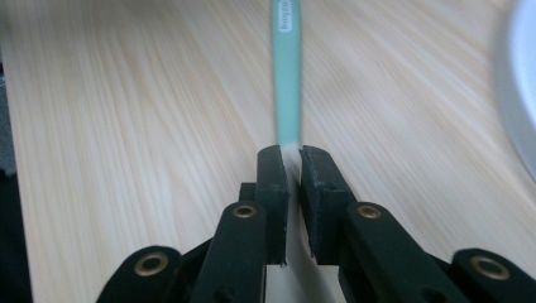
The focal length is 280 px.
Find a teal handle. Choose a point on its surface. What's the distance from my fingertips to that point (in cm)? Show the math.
Where the fingertips would meet: pixel (289, 167), depth ≈ 11.2 cm
Teal handle: pixel (285, 13), depth ≈ 14.6 cm
Ahead = object depth - fingertip depth = 14.6 - 11.2 = 3.4 cm
Right of the fingertips ≈ 0.1 cm
Down from the fingertips ≈ -8.0 cm
Straight-line distance = √(ahead² + right² + down²) = √(3.4² + 0.1² + (-8.0)²) = 8.7 cm
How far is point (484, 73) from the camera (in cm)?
12.7
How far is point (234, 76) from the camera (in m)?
0.14
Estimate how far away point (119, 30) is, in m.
0.16
